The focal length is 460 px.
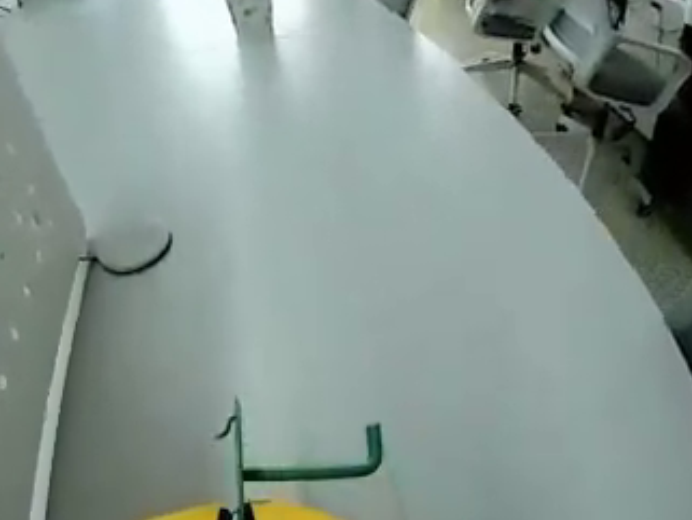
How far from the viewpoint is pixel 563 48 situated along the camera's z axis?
1266 mm

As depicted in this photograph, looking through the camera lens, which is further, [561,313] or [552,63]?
[552,63]

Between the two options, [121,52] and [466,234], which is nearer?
[466,234]

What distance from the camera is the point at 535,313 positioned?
240 millimetres

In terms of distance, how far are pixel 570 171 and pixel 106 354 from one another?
179.6 cm

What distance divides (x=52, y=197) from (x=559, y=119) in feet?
7.05

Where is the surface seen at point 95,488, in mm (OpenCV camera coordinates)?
(-106, 103, 161)

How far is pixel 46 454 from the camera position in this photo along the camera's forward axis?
0.539 feet

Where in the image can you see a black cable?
(154,262)

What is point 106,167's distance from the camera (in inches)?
13.31

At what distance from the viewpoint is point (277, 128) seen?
0.37m

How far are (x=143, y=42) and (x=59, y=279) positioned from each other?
1.688ft

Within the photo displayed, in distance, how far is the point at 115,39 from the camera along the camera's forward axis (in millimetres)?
616

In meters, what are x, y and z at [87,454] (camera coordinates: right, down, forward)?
(-0.116, 0.091, 0.172)

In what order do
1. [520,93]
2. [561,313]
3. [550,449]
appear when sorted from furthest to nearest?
[520,93] → [561,313] → [550,449]

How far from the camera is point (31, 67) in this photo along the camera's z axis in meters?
0.58

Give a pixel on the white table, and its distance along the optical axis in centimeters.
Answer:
(393, 240), 27.5 centimeters

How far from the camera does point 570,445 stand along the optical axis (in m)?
0.19

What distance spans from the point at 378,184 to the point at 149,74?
13.64 inches
